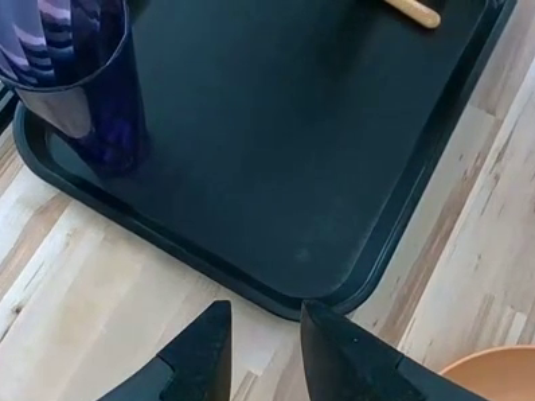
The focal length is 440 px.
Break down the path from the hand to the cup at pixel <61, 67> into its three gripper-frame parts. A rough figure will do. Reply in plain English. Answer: Getting the fingertips onto the cup at pixel <61, 67> requires moving 106 mm left, 66 mm up and 165 mm forward.
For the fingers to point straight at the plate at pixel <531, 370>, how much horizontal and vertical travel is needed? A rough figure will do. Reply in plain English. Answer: To face the plate at pixel <531, 370> head-on, the hand should translate 232 mm right and 159 mm down.
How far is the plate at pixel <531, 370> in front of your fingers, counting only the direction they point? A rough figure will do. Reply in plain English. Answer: The axial distance from the jaws to the plate at pixel <531, 370> is 198 mm.
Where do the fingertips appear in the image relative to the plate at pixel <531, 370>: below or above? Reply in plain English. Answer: In the image, the fingertips are above the plate at pixel <531, 370>.
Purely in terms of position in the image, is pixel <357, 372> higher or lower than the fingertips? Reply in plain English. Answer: Pixel <357, 372> is lower in the image.
